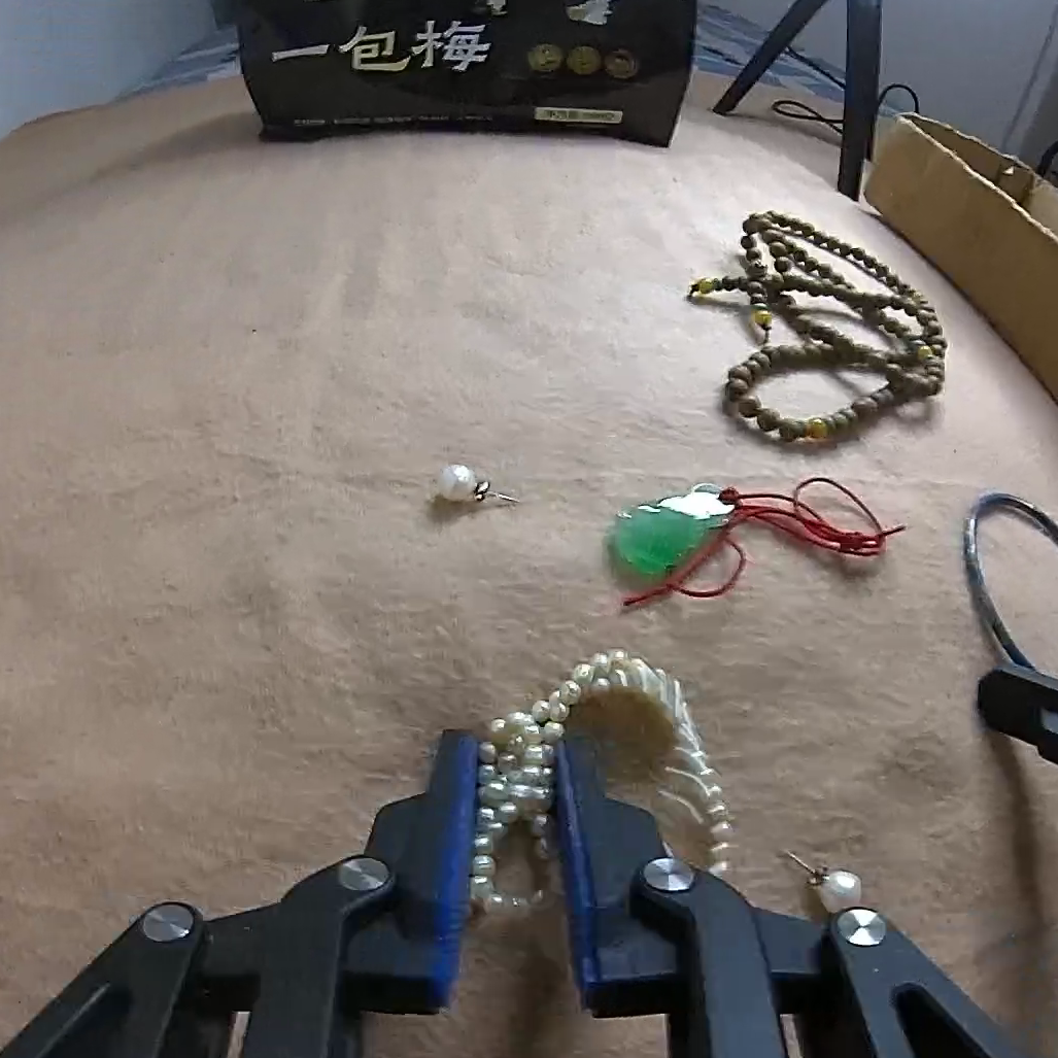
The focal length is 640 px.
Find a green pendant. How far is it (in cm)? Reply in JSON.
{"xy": [659, 535], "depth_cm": 14.4}
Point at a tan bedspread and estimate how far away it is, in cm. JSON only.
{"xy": [104, 605], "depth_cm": 13.0}
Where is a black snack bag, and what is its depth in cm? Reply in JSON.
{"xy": [476, 56], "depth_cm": 23.9}
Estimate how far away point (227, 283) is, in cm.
19.1
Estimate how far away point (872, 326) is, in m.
0.203
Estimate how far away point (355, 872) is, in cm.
7.7
